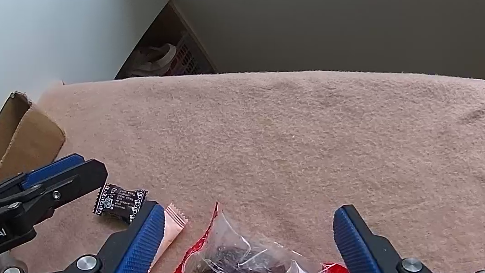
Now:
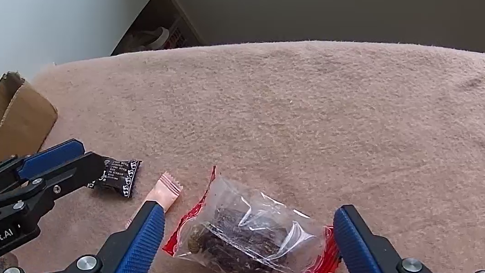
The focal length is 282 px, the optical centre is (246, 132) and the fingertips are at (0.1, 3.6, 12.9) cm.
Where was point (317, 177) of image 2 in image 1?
[316, 214]
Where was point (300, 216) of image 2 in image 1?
[298, 256]
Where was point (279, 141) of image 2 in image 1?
[280, 177]
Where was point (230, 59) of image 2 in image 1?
[234, 90]
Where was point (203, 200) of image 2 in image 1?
[206, 236]
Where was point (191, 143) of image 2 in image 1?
[195, 176]
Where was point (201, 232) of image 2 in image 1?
[204, 268]
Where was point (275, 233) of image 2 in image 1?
[273, 272]
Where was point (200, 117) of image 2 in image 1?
[204, 150]
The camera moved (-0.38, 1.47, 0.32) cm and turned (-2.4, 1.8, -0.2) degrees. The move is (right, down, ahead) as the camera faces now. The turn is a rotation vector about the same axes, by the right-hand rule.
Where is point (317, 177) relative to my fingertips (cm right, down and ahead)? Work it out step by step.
Same point in image 1: (316, 214)
Lens distortion: too large to triangulate
Depth by eye ~ 14.5 cm
Right of the camera = (x - centre x) * depth / focal length = (317 - 246) * 14.5 / 282 = 3.7 cm
Down from the camera = (y - centre y) * depth / focal length = (177 - 132) * 14.5 / 282 = 2.3 cm
From the fingertips = (right, down, depth) - fingertips = (3.7, 2.3, 14.5) - (0.1, 3.6, 12.9) = (3.6, -1.3, 1.6) cm
Would the fingertips close on that exact spot? no
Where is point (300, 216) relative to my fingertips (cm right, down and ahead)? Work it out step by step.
Same point in image 1: (298, 256)
Lens distortion: too large to triangulate
Depth by eye ~ 12.3 cm
Right of the camera ~ 2.5 cm
Down from the camera ~ 3.8 cm
From the fingertips = (right, down, depth) - fingertips = (2.5, 3.8, 12.3) - (0.1, 3.6, 12.9) = (2.4, 0.2, -0.6) cm
Would the fingertips close on that exact spot? maybe
